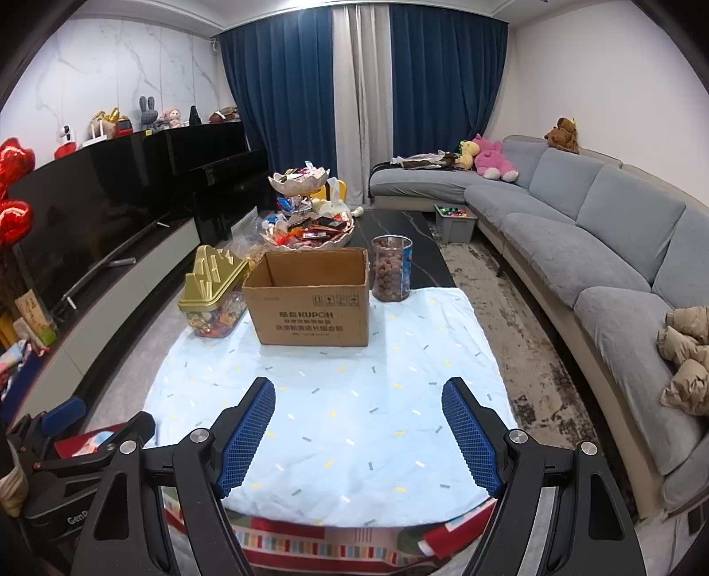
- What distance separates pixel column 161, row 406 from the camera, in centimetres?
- ~41.8 centimetres
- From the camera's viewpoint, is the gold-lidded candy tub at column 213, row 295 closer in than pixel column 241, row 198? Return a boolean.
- true
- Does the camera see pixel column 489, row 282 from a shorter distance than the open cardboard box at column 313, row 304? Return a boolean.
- false
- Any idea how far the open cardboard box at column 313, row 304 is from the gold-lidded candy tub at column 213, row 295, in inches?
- ~9.6 inches
